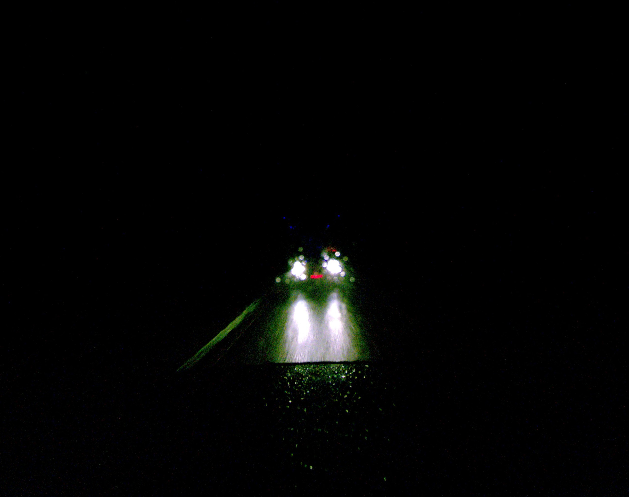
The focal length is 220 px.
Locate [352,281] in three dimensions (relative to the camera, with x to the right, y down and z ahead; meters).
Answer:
(1.90, 1.53, 11.25)

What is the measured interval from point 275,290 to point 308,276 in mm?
1497

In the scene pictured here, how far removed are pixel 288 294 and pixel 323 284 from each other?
64.3 inches

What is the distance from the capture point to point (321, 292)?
28.6ft

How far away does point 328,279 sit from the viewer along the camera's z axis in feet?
32.5

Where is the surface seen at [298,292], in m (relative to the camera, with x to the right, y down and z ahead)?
(-0.71, 1.69, 8.93)

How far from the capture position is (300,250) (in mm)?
78979

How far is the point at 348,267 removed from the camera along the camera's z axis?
1940cm

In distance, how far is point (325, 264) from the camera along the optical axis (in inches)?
415

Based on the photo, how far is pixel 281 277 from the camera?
13.1m

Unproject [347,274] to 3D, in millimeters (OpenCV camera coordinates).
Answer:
(2019, 1517, 14076)

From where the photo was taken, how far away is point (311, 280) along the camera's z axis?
915cm

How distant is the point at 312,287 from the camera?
32.3ft

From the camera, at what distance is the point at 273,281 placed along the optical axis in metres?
11.8
